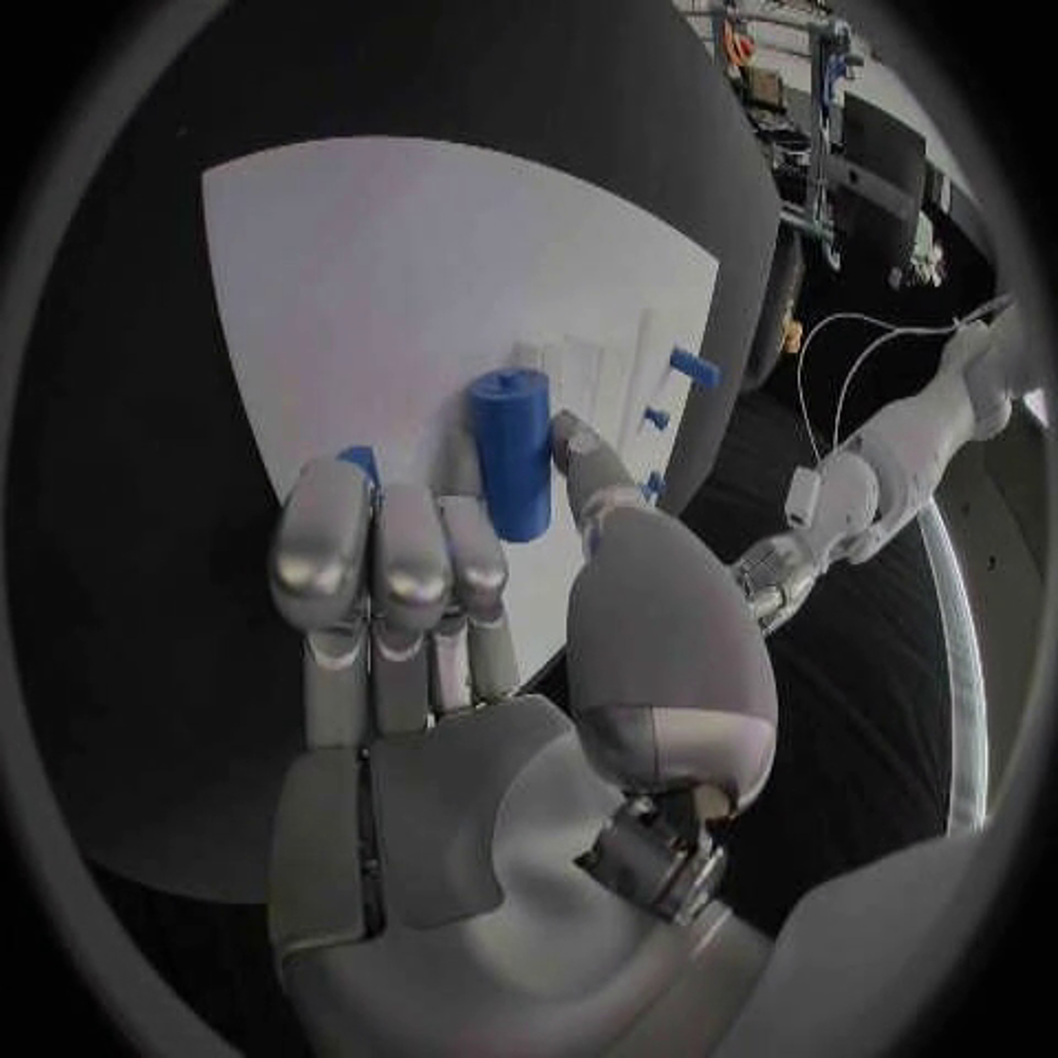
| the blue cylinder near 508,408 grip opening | 2.9 centimeters. |
